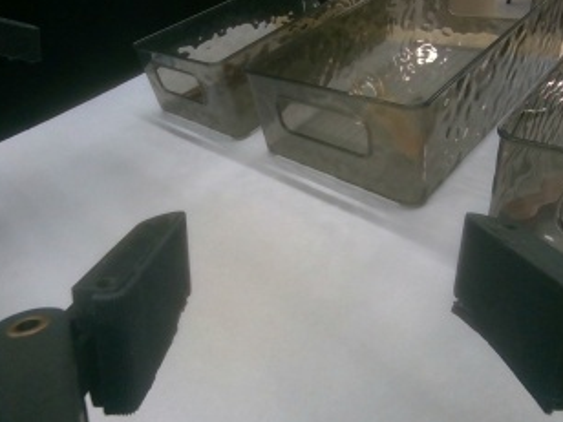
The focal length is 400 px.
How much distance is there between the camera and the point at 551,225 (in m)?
0.190

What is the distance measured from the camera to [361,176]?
10.98 inches

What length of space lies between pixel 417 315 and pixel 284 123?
174 mm

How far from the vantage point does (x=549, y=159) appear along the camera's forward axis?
6.72 inches

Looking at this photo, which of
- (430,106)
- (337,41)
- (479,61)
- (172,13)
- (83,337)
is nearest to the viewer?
(83,337)

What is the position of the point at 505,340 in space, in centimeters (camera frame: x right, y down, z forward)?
(4.6, 2.6, 8.0)

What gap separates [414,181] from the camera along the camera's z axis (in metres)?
0.249

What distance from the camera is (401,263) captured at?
0.773 ft

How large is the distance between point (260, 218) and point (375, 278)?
98mm

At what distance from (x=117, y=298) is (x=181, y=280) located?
0.087ft

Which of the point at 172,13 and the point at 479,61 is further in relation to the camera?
the point at 172,13

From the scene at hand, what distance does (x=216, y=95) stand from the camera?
35.6 cm

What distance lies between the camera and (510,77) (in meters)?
0.296

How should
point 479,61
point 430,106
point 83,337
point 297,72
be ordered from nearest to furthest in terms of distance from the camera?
point 83,337, point 430,106, point 479,61, point 297,72

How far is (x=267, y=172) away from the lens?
0.331 m

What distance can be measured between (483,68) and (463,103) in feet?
0.087

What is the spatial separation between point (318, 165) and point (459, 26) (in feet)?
0.844

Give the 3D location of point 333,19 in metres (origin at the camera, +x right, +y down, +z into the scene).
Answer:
(0.047, -0.173, 0.355)

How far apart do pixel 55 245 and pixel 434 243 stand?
0.933ft

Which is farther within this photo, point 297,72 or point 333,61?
point 333,61

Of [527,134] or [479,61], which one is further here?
[479,61]

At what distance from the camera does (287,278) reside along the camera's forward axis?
24.4cm

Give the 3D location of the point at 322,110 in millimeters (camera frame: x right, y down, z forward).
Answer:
(29, -71, 279)
